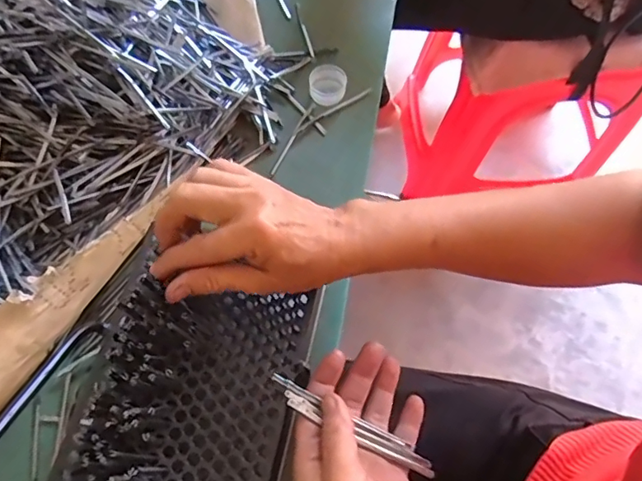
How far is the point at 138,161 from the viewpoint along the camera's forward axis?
491mm

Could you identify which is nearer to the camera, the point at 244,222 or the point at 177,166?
the point at 244,222

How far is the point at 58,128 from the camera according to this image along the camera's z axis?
471mm

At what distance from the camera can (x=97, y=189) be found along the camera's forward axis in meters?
0.463

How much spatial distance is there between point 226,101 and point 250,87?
0.032 metres

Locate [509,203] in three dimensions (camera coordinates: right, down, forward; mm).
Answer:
(133, -26, 363)

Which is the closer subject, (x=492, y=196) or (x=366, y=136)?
(x=492, y=196)

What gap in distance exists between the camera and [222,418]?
332mm

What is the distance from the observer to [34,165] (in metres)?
0.456

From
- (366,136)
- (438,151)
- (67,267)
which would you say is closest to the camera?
(67,267)

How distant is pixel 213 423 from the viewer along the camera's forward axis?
0.330m

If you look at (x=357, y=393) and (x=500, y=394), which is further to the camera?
(x=500, y=394)

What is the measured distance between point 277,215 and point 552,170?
1.163 m

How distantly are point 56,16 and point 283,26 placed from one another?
0.252 m

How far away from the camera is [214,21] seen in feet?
1.899

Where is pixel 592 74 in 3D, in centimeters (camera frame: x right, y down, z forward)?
(42.1, -25.9, 81.1)

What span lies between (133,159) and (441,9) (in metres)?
0.516

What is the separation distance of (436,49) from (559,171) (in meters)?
0.431

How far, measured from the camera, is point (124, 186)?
47.5 centimetres

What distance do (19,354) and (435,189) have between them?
0.910 meters

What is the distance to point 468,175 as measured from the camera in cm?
106.3

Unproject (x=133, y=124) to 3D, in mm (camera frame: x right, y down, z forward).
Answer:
(-179, -110, 463)

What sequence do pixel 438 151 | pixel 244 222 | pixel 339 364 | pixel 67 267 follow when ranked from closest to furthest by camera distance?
1. pixel 244 222
2. pixel 339 364
3. pixel 67 267
4. pixel 438 151
